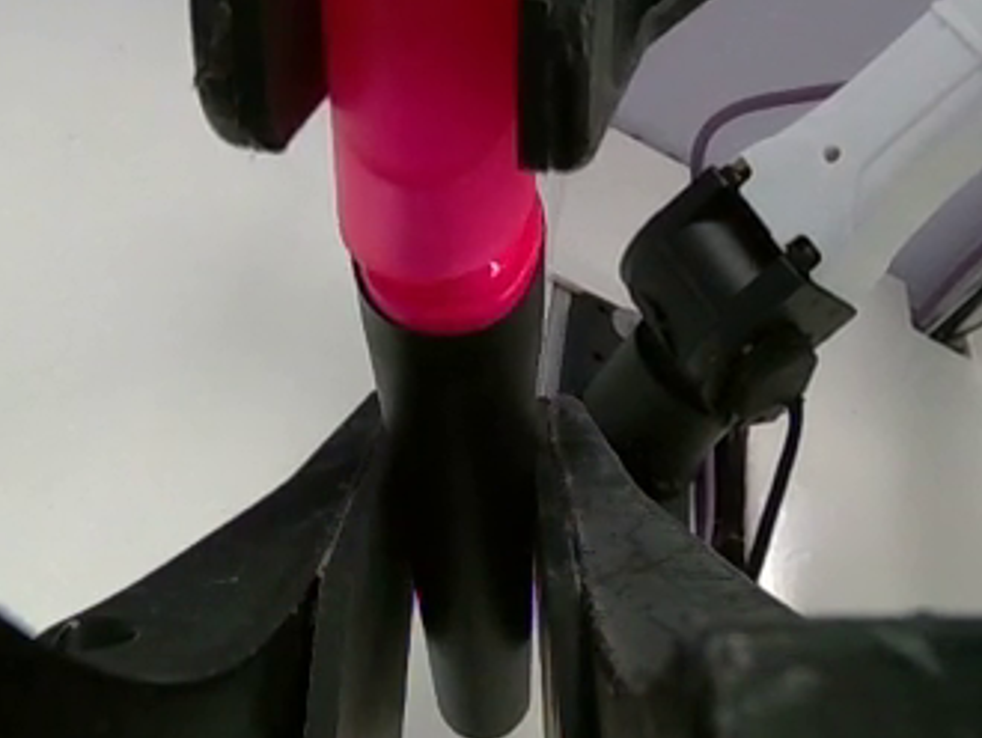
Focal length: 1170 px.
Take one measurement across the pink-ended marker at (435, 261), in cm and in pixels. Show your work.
Real span ≈ 1.6 cm
Opposite edges: (358, 265), (539, 257)
Span in pixels = √((539 − 358)² + (265 − 257)²) = 181 px
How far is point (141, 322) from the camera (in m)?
0.472
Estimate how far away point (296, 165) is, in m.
0.600
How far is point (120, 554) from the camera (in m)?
0.394
